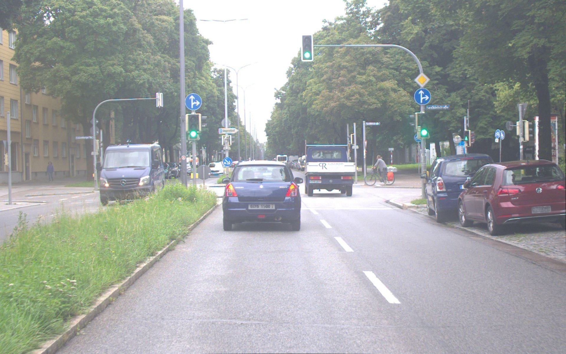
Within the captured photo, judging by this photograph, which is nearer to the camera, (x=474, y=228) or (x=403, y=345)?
(x=403, y=345)

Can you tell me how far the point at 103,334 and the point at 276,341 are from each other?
153cm

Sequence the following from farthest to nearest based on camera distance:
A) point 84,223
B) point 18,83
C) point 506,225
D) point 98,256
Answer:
point 18,83 > point 506,225 > point 84,223 > point 98,256

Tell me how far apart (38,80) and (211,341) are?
6275 cm

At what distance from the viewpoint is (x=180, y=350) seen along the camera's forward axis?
8.09 m

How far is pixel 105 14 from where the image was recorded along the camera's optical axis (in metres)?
73.1

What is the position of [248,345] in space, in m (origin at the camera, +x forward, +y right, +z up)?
(8.34, -0.27, -1.41)

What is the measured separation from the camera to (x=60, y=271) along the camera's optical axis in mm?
9963

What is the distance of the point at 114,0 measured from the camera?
69892 millimetres

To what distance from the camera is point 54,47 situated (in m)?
67.9

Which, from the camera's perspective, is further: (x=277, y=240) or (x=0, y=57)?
(x=0, y=57)

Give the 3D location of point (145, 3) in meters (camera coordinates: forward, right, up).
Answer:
(79.76, -10.74, 13.34)

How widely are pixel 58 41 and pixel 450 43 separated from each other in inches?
1115

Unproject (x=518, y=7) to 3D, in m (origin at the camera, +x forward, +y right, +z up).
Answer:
(22.90, 5.39, 3.74)

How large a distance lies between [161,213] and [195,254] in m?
3.24

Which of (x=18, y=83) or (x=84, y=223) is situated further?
(x=18, y=83)

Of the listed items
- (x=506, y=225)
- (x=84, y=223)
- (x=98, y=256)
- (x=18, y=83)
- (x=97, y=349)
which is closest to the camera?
(x=97, y=349)

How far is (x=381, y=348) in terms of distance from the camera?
826cm

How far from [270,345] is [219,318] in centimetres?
140

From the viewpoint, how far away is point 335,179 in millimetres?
41465

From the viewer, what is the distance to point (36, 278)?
29.7ft

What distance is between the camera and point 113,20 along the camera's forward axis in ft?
223

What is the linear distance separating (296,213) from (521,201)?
451 cm
